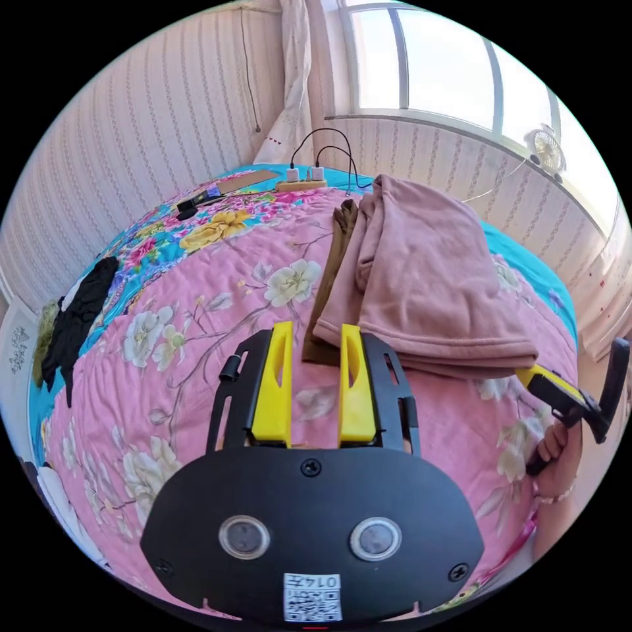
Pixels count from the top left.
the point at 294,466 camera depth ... 0.046 m
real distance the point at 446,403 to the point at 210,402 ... 0.279 m
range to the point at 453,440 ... 0.148 m
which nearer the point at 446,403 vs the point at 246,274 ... The point at 446,403
